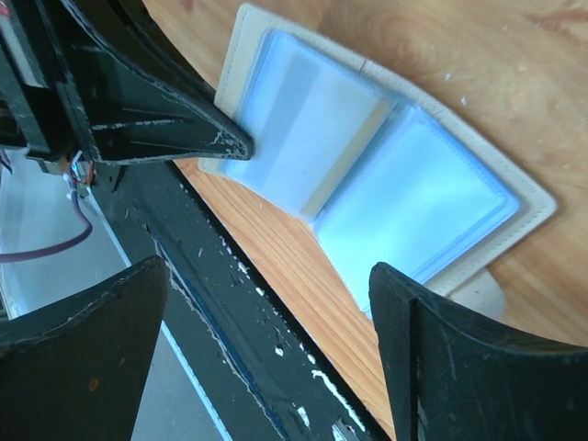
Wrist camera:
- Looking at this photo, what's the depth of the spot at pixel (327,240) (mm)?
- roughly 229 mm
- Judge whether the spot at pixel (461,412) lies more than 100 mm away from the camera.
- no
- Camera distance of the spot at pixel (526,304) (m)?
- roughly 0.169 m
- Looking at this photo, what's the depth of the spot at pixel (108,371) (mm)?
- roughly 98 mm
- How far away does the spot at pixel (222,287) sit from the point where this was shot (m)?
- roughly 0.307 m
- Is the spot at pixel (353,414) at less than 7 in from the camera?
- no
